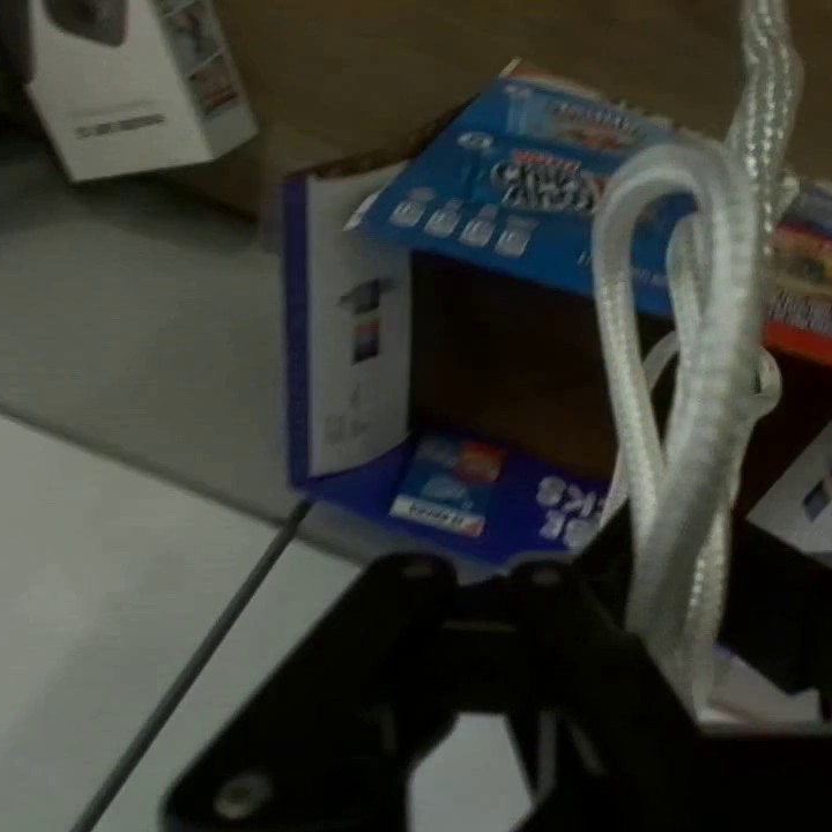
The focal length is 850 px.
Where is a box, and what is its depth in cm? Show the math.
Location: (125, 67)
Edges: (26, 92), (231, 61)
Apparent span = sqrt((231 - 26)**2 + (92 - 61)**2) = 207 px
True span ~ 12.8 cm
Distance from the camera = focal length * true span / apparent span = 850 * 12.8 / 207 = 52.6 cm
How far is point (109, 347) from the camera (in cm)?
51.1
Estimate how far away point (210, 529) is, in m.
0.43
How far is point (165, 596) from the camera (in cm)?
39.7
